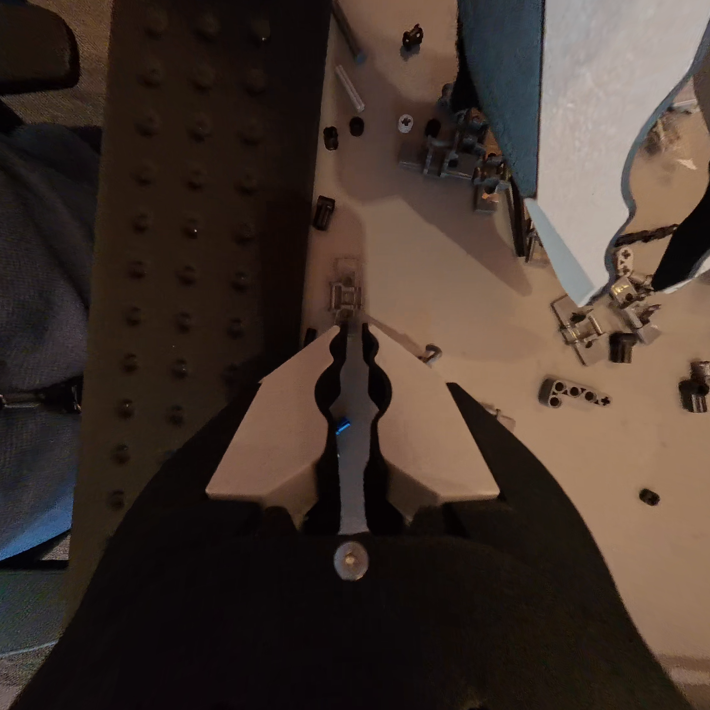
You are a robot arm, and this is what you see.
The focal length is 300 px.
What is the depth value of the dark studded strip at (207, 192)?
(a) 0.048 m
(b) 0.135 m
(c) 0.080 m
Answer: b
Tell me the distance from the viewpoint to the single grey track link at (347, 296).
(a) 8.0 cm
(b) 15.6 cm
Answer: b
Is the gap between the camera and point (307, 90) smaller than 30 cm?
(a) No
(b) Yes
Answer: b
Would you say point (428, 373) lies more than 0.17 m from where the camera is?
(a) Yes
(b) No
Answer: b
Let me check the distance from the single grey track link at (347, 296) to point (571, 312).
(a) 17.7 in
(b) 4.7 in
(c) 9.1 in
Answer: b
